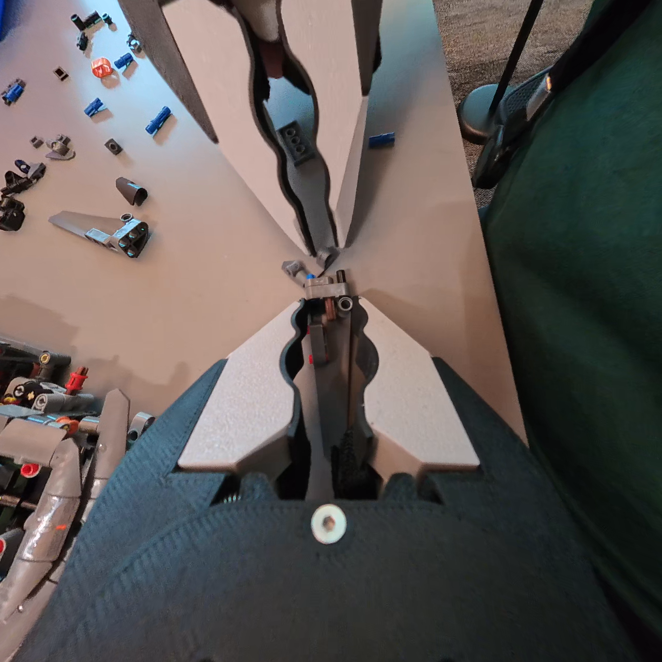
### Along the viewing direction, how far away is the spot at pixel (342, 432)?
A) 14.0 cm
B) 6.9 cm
A) 14.0 cm

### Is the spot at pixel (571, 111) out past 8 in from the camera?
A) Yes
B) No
B) No

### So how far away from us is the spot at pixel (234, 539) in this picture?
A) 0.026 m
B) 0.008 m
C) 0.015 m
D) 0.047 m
D) 0.047 m

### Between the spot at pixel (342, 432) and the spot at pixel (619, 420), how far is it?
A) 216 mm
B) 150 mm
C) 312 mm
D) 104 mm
D) 104 mm

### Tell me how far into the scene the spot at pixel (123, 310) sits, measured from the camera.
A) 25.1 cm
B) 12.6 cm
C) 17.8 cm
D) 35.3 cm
C) 17.8 cm

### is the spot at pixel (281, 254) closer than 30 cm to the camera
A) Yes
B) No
A) Yes

